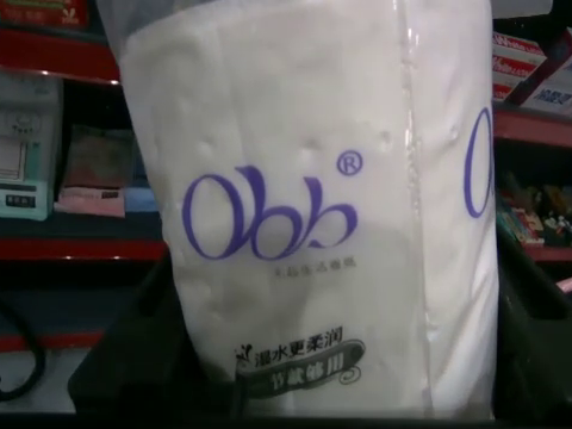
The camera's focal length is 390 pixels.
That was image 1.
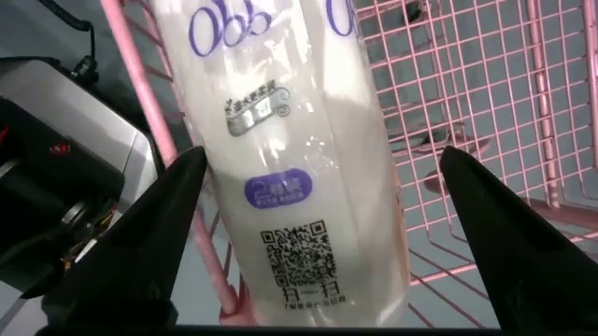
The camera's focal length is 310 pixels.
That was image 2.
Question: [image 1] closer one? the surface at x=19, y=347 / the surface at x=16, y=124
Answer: The surface at x=16, y=124

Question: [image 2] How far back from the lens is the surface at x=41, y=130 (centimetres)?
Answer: 58.3 cm

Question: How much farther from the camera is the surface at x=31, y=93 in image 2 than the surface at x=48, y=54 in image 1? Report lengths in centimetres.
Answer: 17.6 cm

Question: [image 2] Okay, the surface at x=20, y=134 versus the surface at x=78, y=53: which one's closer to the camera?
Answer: The surface at x=20, y=134

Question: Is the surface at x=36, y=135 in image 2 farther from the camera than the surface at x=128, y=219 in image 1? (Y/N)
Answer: N

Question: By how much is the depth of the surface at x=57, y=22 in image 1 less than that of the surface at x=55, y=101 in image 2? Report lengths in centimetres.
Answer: 17.2 cm

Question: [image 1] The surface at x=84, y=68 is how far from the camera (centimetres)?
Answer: 39.9 cm

